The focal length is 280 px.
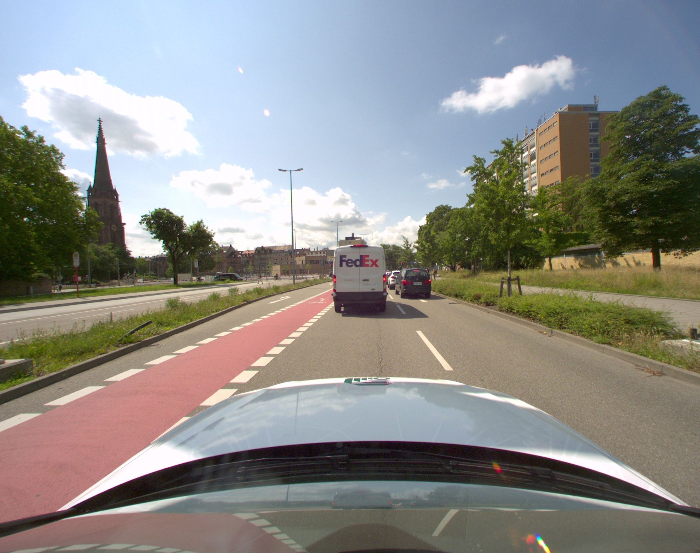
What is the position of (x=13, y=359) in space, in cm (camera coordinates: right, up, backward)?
(-485, -118, -432)

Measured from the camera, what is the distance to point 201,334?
7.24 meters

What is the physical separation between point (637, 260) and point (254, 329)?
35050 mm

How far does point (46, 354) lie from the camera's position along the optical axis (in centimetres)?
516

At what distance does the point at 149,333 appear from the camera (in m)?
6.78

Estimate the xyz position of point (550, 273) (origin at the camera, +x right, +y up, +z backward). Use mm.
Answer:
(14572, 196, -19598)

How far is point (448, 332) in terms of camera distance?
22.5ft

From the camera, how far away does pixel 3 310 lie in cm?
1659

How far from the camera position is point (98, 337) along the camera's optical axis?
605cm

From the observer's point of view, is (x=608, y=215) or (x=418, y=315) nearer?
(x=418, y=315)

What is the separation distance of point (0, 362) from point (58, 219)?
36939mm

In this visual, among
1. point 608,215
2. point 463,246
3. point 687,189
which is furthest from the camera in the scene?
point 463,246

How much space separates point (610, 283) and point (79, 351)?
1933 cm

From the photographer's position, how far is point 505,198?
9672 mm

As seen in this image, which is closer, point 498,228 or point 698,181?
point 498,228

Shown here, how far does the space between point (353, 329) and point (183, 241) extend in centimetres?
4121

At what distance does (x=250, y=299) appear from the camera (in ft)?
50.6

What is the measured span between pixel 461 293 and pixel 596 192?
39.4ft

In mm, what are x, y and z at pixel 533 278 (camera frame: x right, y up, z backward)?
(13476, -117, -19872)

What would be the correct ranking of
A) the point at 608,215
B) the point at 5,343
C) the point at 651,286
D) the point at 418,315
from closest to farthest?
the point at 5,343 < the point at 418,315 < the point at 651,286 < the point at 608,215

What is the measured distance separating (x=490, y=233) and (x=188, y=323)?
33.8 feet

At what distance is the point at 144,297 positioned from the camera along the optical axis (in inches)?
1002

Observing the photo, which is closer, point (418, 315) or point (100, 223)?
point (418, 315)
